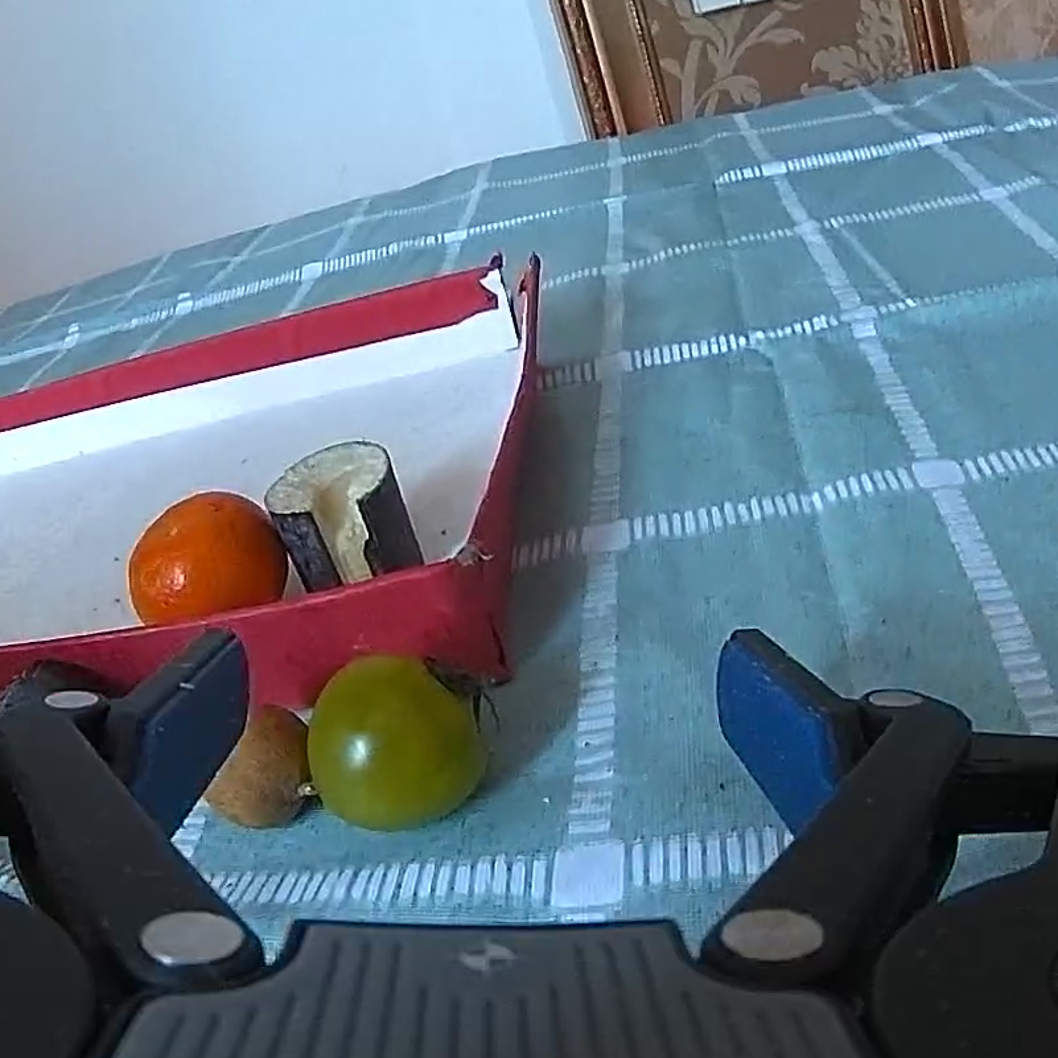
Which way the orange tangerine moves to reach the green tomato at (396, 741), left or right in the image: right.
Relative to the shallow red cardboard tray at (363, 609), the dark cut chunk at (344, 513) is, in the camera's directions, 10 mm left, 17 mm up and 39 mm forward.
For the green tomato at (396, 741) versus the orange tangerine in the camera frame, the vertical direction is down.
